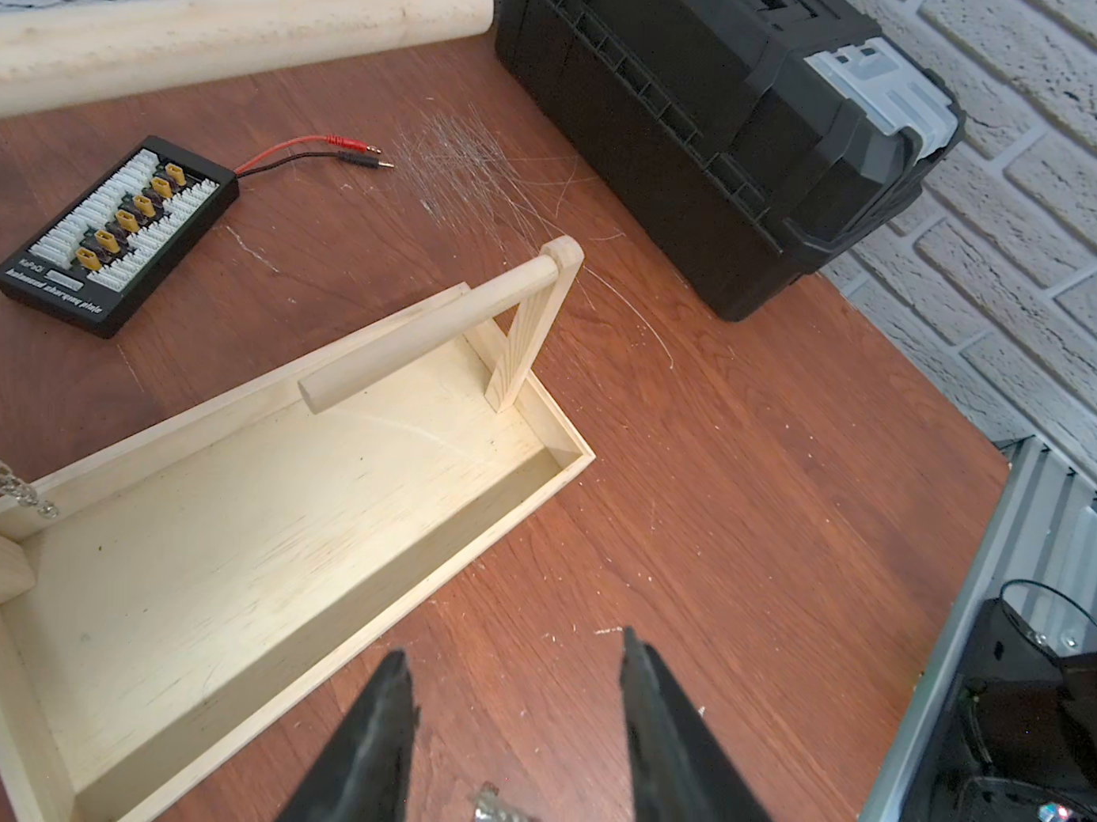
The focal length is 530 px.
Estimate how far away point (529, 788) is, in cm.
28.4
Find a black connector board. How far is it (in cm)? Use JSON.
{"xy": [101, 256], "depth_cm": 34.2}
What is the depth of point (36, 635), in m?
0.26
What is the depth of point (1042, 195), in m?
0.46
